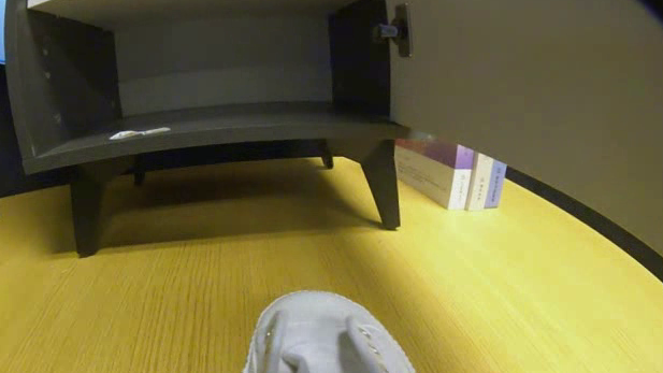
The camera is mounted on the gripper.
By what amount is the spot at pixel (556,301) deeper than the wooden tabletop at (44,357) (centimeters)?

12.0

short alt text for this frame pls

Open dark cabinet on a wooden surface

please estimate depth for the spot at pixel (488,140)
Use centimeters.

21.6

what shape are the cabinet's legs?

They're angular and taper to a narrow foot at the bottom.

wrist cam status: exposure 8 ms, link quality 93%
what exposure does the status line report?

8 ms

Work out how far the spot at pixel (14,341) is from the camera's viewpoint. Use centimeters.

16.4

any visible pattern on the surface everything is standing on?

Yes, it has fine streaky wood grain lines.

